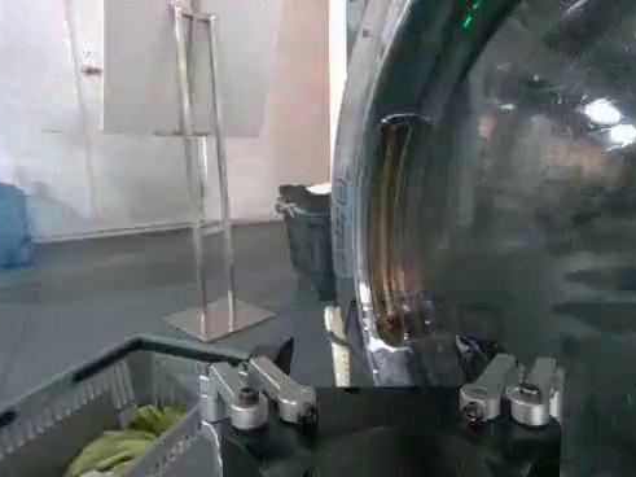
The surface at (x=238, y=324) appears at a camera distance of 1.525 meters.
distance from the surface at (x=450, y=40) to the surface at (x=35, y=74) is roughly 3.002 meters
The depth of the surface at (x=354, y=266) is 0.373 meters.
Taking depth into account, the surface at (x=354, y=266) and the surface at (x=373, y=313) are 0.045 meters apart.
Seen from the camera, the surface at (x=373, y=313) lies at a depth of 0.375 meters.
